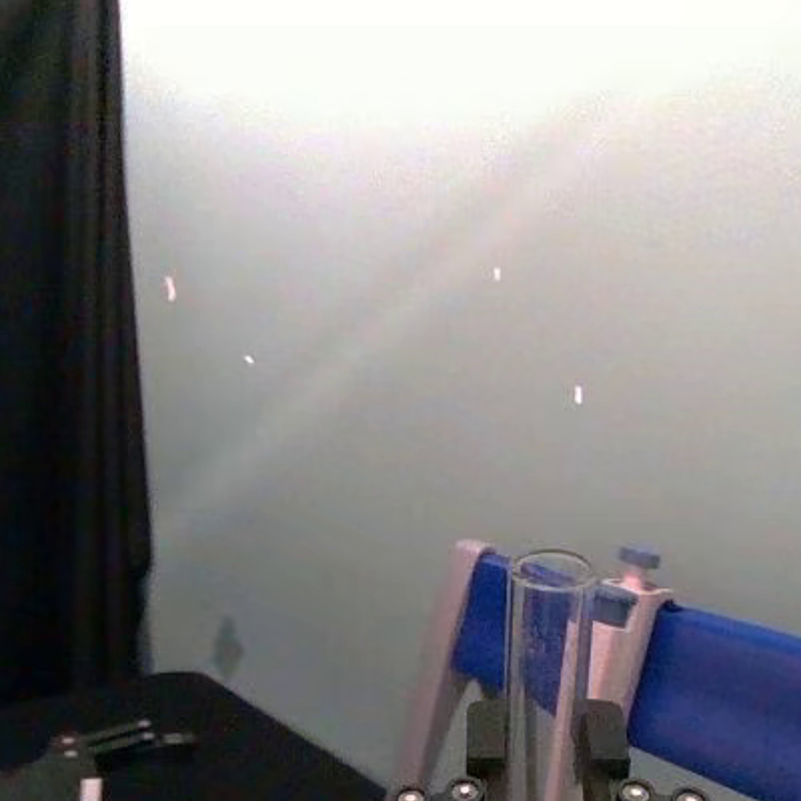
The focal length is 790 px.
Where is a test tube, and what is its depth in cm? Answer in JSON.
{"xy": [559, 679], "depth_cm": 14.4}
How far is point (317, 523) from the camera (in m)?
0.76
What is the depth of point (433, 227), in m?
0.62
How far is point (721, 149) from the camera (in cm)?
45.0
